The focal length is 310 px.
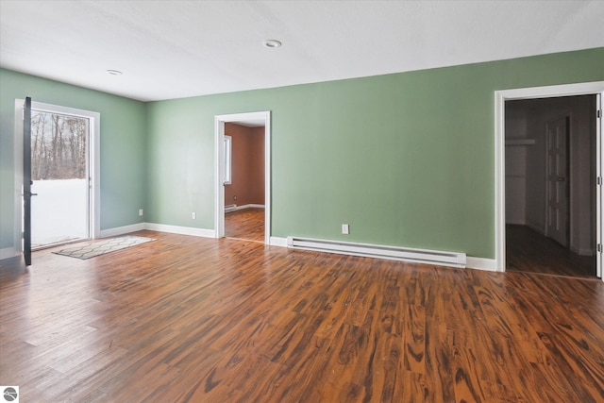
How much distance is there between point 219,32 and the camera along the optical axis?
2971 mm

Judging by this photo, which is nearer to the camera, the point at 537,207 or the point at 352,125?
the point at 352,125

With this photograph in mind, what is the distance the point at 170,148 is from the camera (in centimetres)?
591

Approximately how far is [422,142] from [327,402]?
10.9ft

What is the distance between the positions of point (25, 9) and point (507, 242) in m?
6.60

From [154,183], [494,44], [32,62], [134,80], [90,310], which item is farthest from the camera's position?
[154,183]

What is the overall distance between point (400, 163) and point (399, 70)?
119cm

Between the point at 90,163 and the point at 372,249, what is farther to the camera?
the point at 90,163

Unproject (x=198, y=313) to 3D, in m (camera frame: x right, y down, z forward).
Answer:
(-0.85, 0.93, 2.59)

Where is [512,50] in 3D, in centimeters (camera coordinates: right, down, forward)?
(226, -162, 336)

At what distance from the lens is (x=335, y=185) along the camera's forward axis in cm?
454

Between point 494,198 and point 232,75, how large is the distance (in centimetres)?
370

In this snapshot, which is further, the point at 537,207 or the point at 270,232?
the point at 537,207

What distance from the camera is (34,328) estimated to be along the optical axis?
7.55 ft

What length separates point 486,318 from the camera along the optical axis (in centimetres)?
248

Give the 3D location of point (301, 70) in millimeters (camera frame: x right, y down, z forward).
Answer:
(-6, -1695, 4055)

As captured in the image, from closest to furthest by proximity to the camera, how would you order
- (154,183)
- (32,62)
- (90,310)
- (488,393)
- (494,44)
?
(488,393), (90,310), (494,44), (32,62), (154,183)

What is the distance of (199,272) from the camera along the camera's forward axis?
3660mm

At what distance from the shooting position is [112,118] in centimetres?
550

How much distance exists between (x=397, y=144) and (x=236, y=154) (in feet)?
19.7

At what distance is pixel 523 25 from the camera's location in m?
2.80

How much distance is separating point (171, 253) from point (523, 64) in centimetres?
502

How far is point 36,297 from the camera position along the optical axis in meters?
2.88
